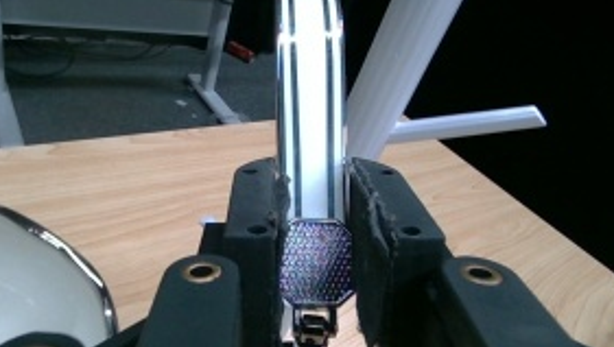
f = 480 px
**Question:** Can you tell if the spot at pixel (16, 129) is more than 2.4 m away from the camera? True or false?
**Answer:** false

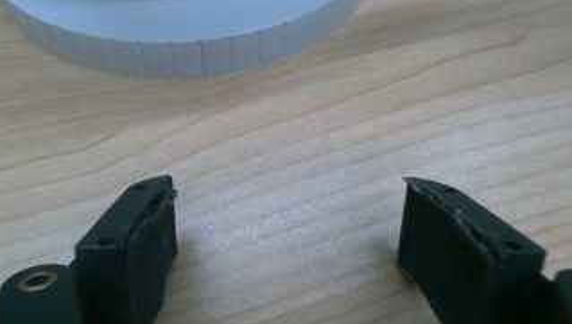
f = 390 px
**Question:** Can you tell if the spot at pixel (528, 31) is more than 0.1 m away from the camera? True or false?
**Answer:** true

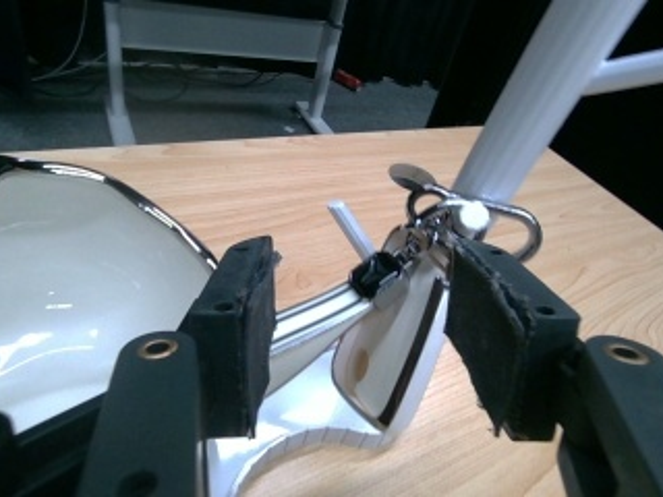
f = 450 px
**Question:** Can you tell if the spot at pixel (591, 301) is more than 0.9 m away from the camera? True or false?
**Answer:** false

